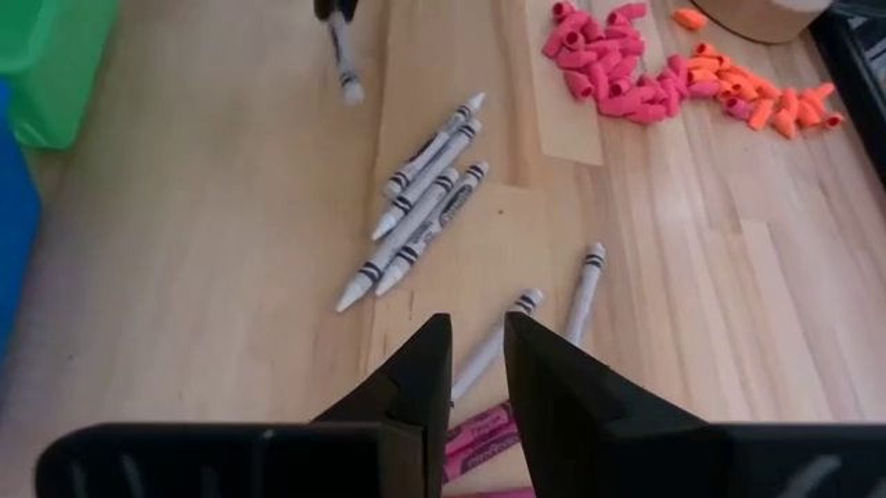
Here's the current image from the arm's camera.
Query: how far do I still have to push forward to be even with the green basket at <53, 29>
I need it in inches. Leave out the unit.
Result: 2.5
Query: How far must the end effector travel sideways and vertically to aim directly at the green basket in inches? Leave out the unit. Count right and up as positive.
Result: -5.3, 2.9
Query: Follow the gripper's pointing line: does it get within 2 inches of the crayon at <402, 179>? (yes/no)
Result: Yes
